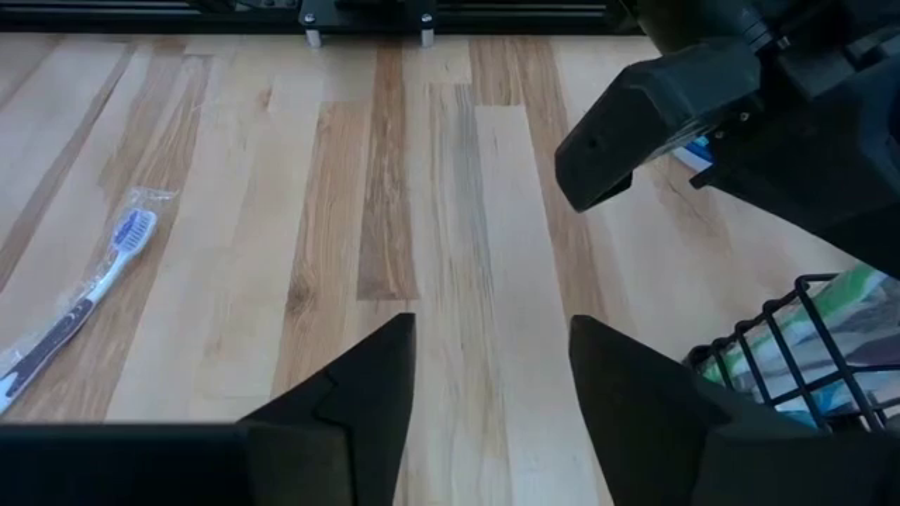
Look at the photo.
Question: sideways offset the toothbrush near 135,226 vs gripper
Answer: Should be 21.5 centimeters to the left.

Question: gripper pushed 10 centimeters where it points... still short of the toothbrush near 135,226? Write 1 for yes and 0 for no.
Answer: 1

